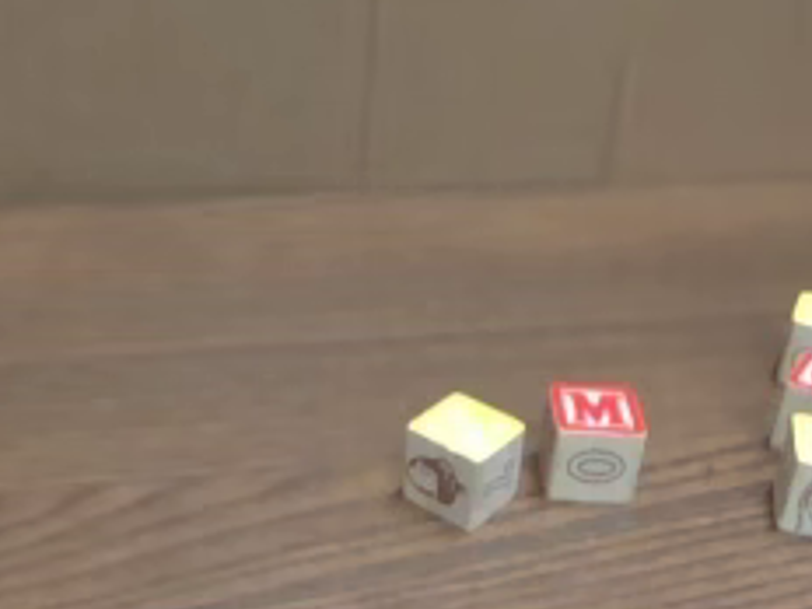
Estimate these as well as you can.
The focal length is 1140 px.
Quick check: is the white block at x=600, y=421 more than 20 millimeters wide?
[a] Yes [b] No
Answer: a
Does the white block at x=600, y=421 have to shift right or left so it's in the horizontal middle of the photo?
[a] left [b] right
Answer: a
